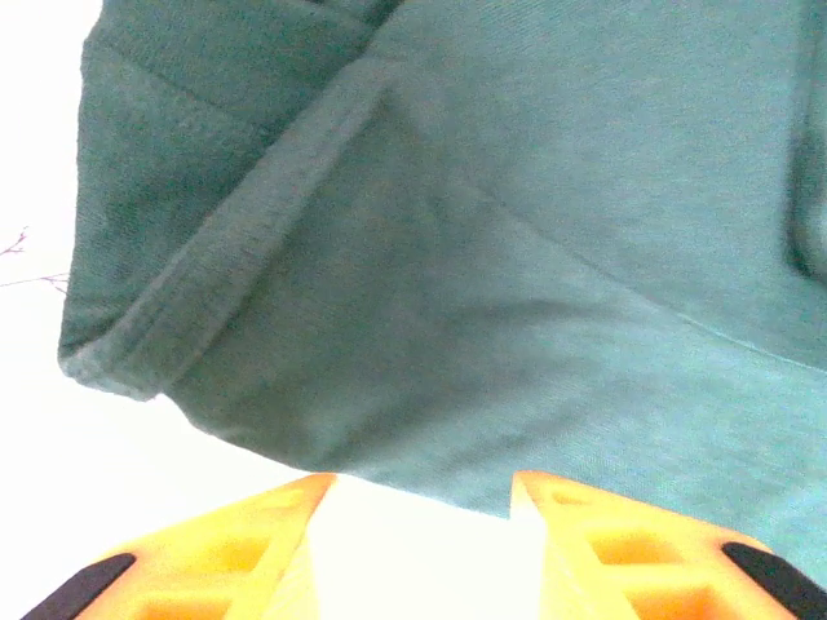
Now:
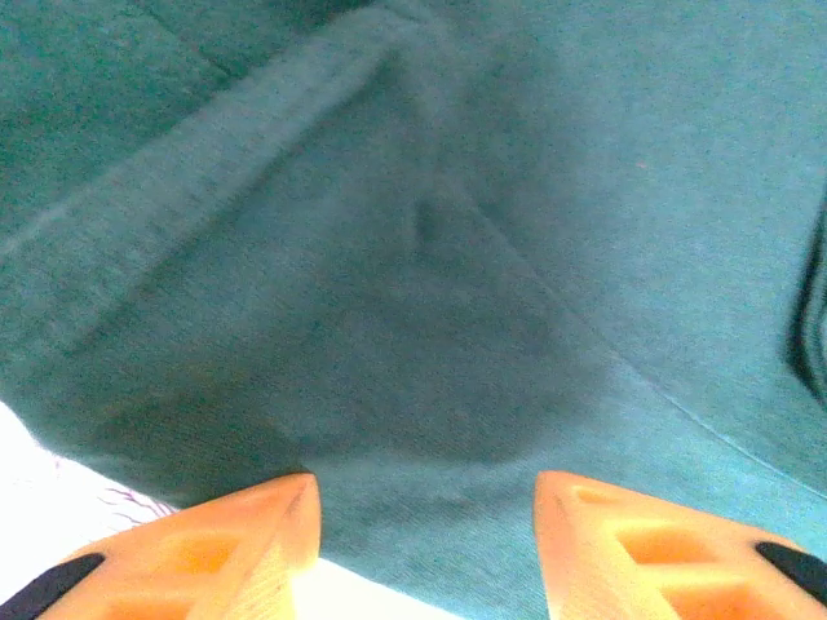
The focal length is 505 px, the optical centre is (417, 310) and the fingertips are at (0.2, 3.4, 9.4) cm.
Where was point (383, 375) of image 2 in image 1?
[429, 340]
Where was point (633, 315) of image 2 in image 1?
[636, 251]
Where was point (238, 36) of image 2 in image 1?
[273, 102]
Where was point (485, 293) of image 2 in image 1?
[500, 257]
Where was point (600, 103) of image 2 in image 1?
[567, 79]
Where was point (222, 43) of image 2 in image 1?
[263, 110]
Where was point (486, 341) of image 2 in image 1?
[509, 295]
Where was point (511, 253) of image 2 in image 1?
[516, 220]
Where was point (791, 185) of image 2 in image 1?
[764, 105]
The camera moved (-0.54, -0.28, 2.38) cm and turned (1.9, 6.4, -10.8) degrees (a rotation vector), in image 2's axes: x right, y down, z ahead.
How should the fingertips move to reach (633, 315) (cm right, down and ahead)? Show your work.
Match in image 1: (636, 251)
Lens distortion: small
Without the rotation = (636, 251) rotated by (-1.9, -6.4, 10.8) degrees = (577, 305)
Shift in x = 577 - 633 = -56 px
Pixels from centre = 577 - 417 = 160 px
Depth = (focal length * move right - pixels from centre * move ahead) / shift = (505 * (-0.54) - 160 * 2.38) / (-56) = (-272.7 - 380.8) / (-56) = -653.5 / (-56) = 11.7 cm
Right of the camera = (x - centre x) * depth / focal length = (633 - 417) * 11.7 / 505 = 5.0 cm
Down from the camera = (y - centre y) * depth / focal length = (315 - 310) * 11.7 / 505 = 0.1 cm
Offset = (right, down, depth) - fingertips = (5.0, 0.1, 11.7) - (0.2, 3.4, 9.4) = (4.8, -3.3, 2.3) cm
Between the fingers? no
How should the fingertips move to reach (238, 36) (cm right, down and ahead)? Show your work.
Match in image 1: (273, 102)
Lens distortion: small
Without the rotation = (273, 102) rotated by (-1.9, -6.4, 10.8) degrees = (254, 86)
Shift in y = 86 - 36 = 50 px
Pixels from centre = 86 - 310 = -224 px
Depth = (focal length * move down - pixels from centre * move ahead) / shift = (505 * (-0.28) - (-224) * 2.38) / 50 = (-141.4 - (-533.12)) / 50 = 391.72 / 50 = 7.8 cm
Right of the camera = (x - centre x) * depth / focal length = (238 - 417) * 7.8 / 505 = -2.8 cm
Down from the camera = (y - centre y) * depth / focal length = (36 - 310) * 7.8 / 505 = -4.2 cm
Offset = (right, down, depth) - fingertips = (-2.8, -4.2, 7.8) - (0.2, 3.4, 9.4) = (-3.0, -7.6, -1.6) cm
Between the fingers? no
